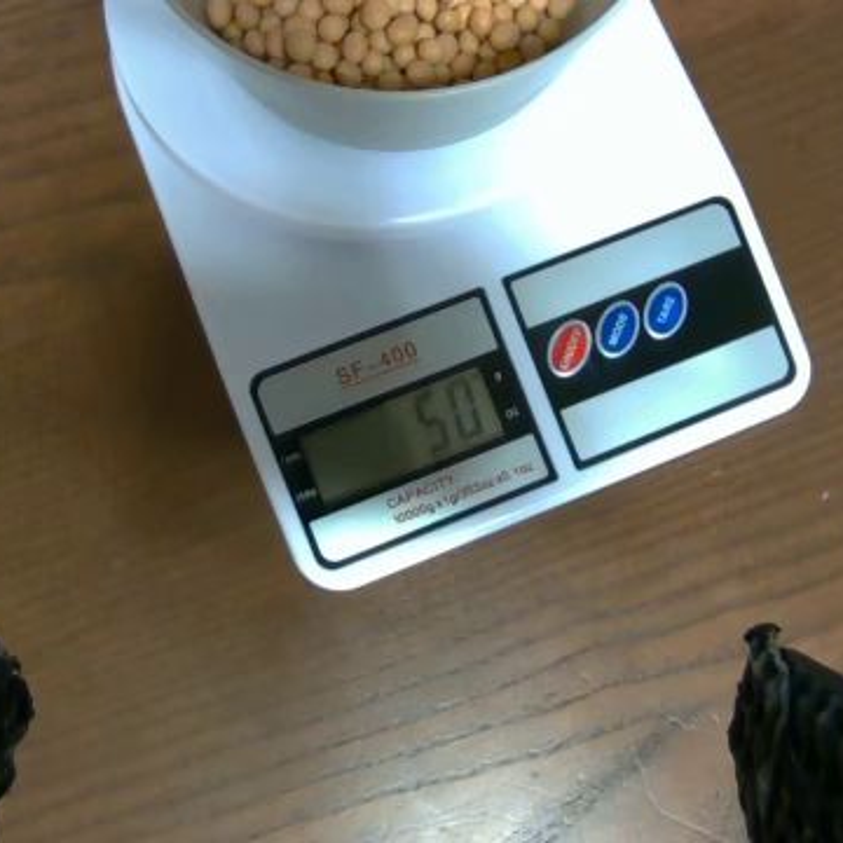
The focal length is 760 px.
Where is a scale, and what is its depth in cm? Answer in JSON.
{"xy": [497, 314], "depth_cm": 20.7}
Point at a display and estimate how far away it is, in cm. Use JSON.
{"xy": [434, 422], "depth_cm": 20.4}
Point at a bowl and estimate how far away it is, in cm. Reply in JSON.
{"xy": [366, 118], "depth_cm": 17.1}
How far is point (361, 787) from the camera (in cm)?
20.7
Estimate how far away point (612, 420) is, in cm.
20.8
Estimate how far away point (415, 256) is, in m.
0.205
